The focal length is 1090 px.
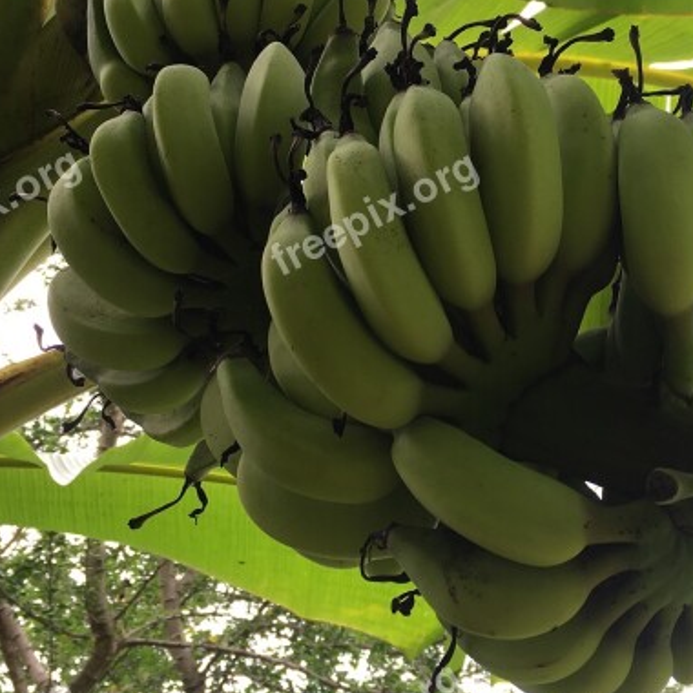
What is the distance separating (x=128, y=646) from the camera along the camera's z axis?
16.1 feet

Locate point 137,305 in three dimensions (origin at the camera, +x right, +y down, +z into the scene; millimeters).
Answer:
(-156, -31, 827)

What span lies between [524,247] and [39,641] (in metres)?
5.35

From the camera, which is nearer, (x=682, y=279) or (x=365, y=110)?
(x=682, y=279)

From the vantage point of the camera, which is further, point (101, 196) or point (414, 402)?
point (101, 196)

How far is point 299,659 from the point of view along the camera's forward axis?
5092mm

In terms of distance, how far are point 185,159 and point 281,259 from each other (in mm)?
168

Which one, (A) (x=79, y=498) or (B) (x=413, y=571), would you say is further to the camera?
(A) (x=79, y=498)

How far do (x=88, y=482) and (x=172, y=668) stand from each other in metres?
3.64

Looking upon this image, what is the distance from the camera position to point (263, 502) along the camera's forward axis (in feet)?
2.41

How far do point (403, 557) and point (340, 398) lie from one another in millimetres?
112

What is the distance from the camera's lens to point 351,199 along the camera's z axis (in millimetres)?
617

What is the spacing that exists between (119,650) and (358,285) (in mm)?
4472

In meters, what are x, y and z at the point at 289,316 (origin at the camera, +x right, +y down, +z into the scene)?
(-0.03, -0.02, 0.63)

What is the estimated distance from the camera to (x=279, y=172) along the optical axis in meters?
0.73

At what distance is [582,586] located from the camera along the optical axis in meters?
0.65

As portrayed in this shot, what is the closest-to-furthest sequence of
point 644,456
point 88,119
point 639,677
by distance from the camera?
point 644,456, point 639,677, point 88,119

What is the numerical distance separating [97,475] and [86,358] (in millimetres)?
810

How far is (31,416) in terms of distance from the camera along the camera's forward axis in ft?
3.88

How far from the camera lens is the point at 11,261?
1038 mm

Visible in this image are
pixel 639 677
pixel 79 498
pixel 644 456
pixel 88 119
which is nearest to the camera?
pixel 644 456

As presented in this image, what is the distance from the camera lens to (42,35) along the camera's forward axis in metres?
1.09

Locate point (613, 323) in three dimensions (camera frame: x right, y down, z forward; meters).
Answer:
(0.18, -0.02, 0.72)
